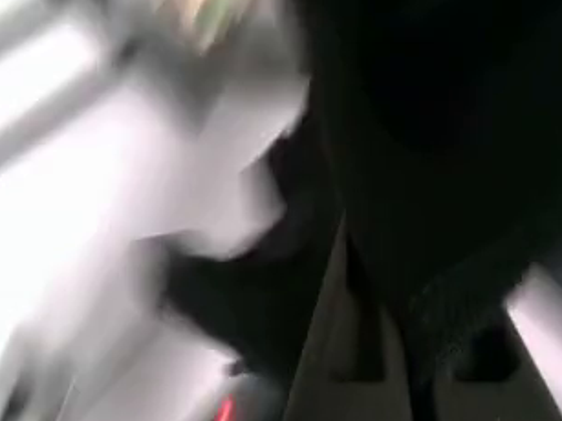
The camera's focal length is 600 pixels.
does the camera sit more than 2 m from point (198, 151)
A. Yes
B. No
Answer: B. No
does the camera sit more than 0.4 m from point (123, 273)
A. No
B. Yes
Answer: B. Yes
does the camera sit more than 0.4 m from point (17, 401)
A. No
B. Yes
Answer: B. Yes
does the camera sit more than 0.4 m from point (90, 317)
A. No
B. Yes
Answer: B. Yes
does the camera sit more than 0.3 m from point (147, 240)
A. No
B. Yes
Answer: B. Yes
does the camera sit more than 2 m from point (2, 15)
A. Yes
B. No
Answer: B. No
